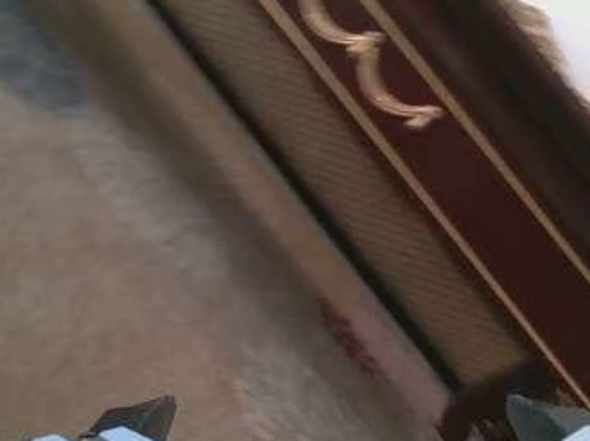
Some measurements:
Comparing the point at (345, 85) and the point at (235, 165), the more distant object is the point at (235, 165).
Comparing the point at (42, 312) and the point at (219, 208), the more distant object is the point at (219, 208).
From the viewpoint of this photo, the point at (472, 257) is 85 centimeters away.
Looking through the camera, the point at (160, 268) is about 90 centimeters away.
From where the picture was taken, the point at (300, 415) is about 94 centimeters away.
